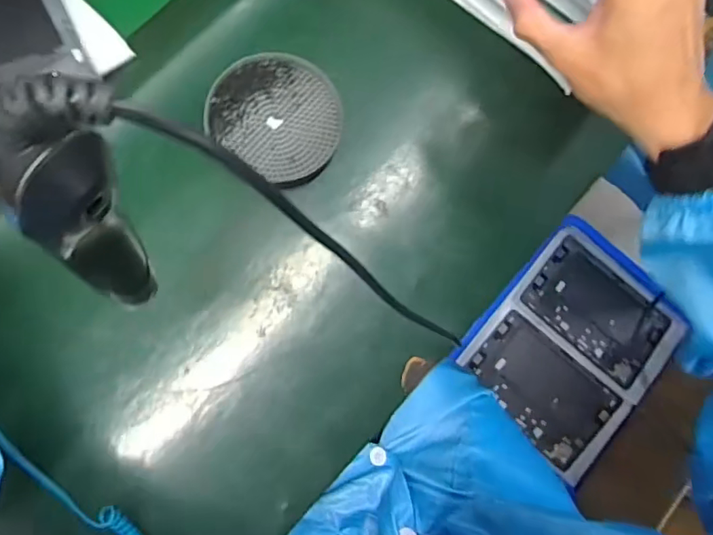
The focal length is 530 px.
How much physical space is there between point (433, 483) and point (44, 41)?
0.527 meters

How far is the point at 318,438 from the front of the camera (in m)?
0.439

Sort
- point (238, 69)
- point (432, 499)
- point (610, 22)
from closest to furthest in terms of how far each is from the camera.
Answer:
point (610, 22) < point (238, 69) < point (432, 499)

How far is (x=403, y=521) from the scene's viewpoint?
1.660ft

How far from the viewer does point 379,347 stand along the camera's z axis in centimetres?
44.4

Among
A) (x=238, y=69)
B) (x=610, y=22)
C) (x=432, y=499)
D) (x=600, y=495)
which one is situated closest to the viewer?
(x=610, y=22)

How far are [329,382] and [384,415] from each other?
0.055 meters

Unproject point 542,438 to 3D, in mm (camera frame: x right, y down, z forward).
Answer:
(332, 306, 942)

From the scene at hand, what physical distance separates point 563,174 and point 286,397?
30.9cm

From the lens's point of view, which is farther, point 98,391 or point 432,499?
point 432,499

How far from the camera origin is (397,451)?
574mm

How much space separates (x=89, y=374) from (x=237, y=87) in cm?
26.7

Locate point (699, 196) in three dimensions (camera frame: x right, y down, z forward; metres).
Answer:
(0.210, -0.043, 0.323)

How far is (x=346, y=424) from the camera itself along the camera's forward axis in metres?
0.443

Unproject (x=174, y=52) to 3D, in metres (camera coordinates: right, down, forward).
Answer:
(-0.157, -0.185, 0.453)

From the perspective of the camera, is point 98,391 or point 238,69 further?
point 238,69

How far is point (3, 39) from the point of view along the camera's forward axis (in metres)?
0.412

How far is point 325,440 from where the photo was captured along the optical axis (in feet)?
1.443

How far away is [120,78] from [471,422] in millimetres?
494

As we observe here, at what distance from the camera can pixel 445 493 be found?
526 mm

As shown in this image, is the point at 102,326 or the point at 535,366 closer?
the point at 102,326

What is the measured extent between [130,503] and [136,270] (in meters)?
0.225

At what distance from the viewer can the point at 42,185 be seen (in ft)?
0.473
